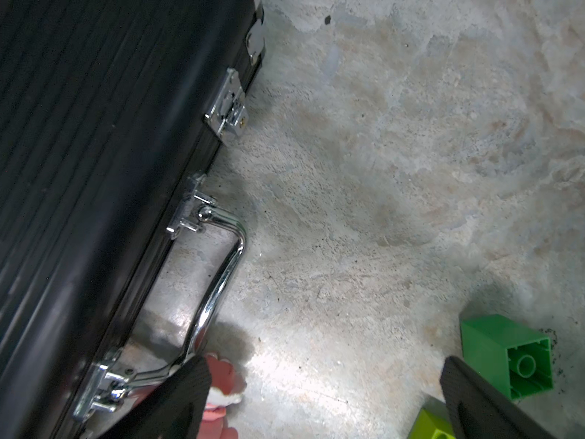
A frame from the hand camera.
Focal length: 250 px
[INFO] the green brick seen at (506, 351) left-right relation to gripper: right
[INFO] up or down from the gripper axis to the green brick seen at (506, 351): down
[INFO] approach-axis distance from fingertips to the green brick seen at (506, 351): 37 millimetres
